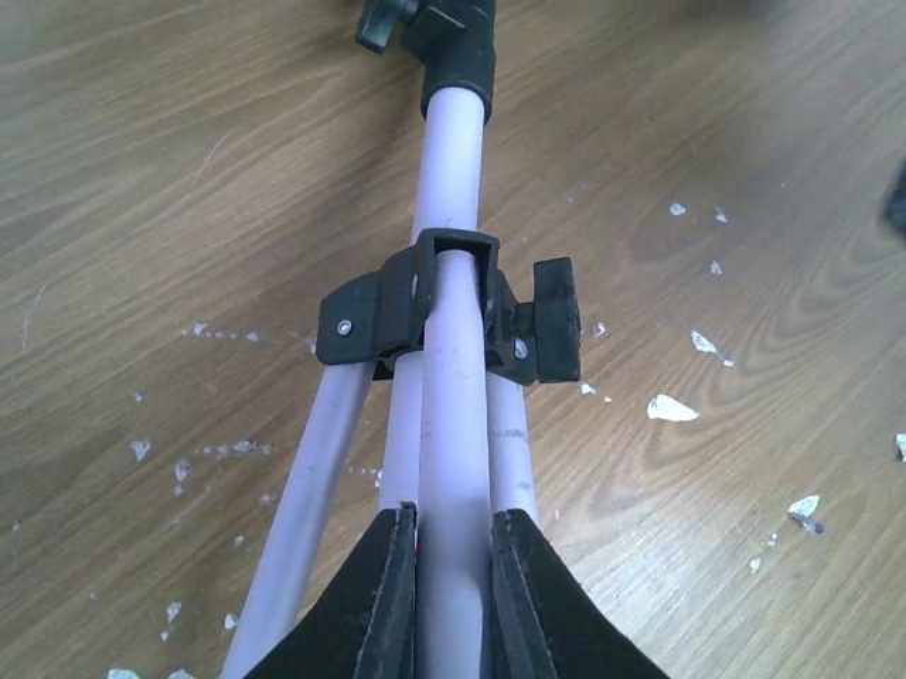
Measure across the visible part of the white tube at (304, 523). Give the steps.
Real size: about 1.2 cm
Edges: (276, 514), (322, 530)
Apparent size = sqrt((322 - 276)^2 + (530 - 514)^2) = 49 px
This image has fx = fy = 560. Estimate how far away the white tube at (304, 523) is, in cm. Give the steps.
Depth = focal length * real size / apparent size = 560 * 1.2 / 49 = 13.7 cm
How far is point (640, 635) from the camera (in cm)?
20.2
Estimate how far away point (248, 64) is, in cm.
22.1
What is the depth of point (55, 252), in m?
0.190
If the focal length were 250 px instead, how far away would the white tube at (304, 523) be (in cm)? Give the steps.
Depth = focal length * real size / apparent size = 250 * 1.2 / 49 = 6.1 cm
